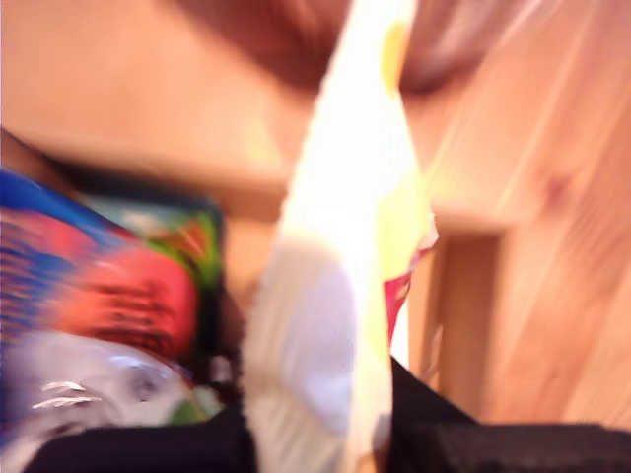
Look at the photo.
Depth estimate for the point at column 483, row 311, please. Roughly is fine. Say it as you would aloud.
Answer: eight inches
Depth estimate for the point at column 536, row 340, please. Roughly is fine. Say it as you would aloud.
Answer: ten inches
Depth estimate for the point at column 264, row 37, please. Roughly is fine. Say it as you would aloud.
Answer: nine inches
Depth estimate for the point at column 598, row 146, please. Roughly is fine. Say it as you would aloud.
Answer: eleven inches
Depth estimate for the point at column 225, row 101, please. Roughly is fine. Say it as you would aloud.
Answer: nine inches
